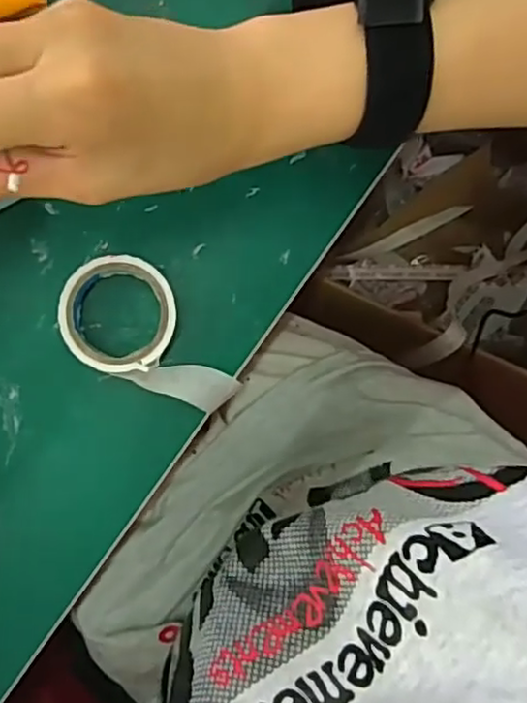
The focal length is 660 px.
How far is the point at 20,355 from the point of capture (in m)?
0.287

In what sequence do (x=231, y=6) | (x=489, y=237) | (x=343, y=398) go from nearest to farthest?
(x=231, y=6), (x=343, y=398), (x=489, y=237)

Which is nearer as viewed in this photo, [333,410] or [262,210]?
[262,210]

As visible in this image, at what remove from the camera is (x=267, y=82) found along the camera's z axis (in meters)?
0.213

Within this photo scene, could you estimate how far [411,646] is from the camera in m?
0.242

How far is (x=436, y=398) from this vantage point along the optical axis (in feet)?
1.672

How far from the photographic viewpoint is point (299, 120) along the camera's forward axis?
0.737 ft

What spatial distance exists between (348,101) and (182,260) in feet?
0.344

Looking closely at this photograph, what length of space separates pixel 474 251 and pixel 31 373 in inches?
28.07

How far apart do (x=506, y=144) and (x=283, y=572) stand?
2.991 feet

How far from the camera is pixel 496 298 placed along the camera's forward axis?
2.858ft

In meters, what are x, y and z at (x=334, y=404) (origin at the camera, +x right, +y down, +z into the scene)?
(0.045, 0.037, 0.481)

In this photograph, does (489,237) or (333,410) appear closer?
(333,410)

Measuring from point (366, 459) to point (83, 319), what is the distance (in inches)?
9.46

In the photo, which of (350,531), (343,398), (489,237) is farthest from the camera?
(489,237)

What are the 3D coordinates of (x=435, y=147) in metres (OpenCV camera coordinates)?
(0.213, -0.267, 0.905)

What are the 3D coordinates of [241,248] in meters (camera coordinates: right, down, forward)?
(-0.012, -0.047, 0.302)

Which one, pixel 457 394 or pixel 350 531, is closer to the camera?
pixel 350 531

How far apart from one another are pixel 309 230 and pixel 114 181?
120 mm

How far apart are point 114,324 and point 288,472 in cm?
21.7

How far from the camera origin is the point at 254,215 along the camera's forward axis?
0.301 metres

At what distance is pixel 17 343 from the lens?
0.286m

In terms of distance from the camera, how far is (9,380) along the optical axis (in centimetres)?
28.5
